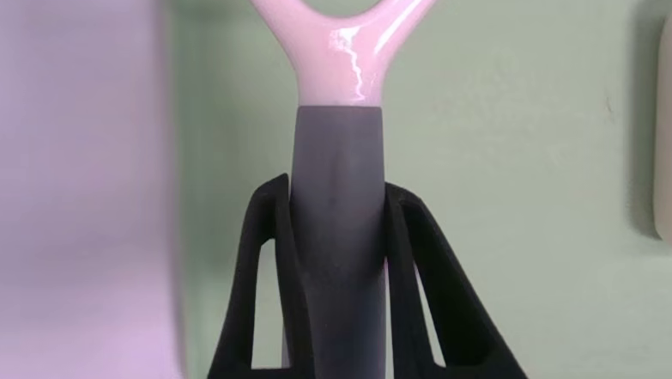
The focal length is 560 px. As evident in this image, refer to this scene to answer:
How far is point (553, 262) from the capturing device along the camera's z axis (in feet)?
0.707

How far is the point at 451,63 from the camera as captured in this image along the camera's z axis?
209mm

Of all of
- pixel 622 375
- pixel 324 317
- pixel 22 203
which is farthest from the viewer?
pixel 622 375

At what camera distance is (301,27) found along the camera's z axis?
0.386 ft

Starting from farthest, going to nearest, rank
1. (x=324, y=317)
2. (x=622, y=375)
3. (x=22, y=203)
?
(x=622, y=375), (x=22, y=203), (x=324, y=317)

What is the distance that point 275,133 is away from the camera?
0.204 m

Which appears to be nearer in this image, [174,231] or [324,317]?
[324,317]

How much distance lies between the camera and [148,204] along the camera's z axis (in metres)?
0.203

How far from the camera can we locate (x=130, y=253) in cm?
20.3

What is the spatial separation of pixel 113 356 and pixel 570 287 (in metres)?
0.177

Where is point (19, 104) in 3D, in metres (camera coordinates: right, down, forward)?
(-0.118, -0.032, 0.198)

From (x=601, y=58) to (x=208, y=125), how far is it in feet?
0.481

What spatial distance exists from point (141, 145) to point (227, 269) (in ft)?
0.185

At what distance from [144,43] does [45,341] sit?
119mm

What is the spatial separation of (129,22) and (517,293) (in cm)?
17.7

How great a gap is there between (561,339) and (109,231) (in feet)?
0.584

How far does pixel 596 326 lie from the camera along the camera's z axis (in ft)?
0.715

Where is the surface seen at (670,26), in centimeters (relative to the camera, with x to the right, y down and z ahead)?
(11.7, -5.7, 20.7)

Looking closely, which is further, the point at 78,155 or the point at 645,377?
the point at 645,377

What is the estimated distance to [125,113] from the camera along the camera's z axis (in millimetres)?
201

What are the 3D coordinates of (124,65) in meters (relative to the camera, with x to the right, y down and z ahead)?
(-0.079, -0.045, 0.201)

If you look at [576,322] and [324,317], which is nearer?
[324,317]

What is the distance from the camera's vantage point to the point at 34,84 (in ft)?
0.650
